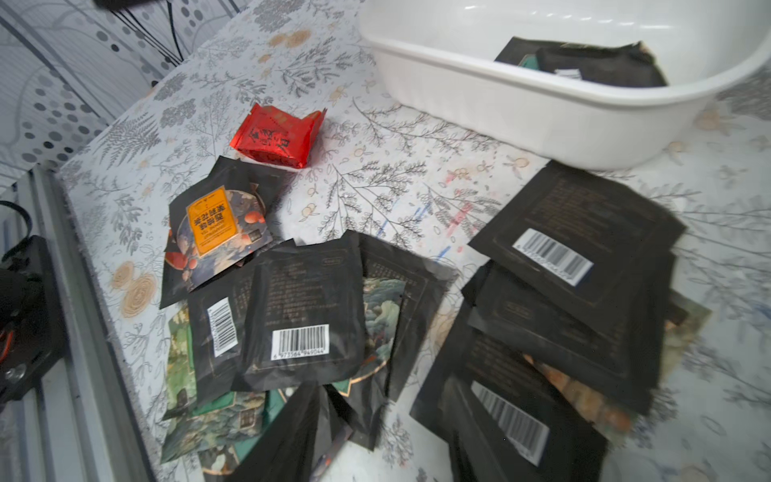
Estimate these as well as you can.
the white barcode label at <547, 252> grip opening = 1.6cm
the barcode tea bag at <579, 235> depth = 15.1cm
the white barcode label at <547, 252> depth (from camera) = 15.1cm
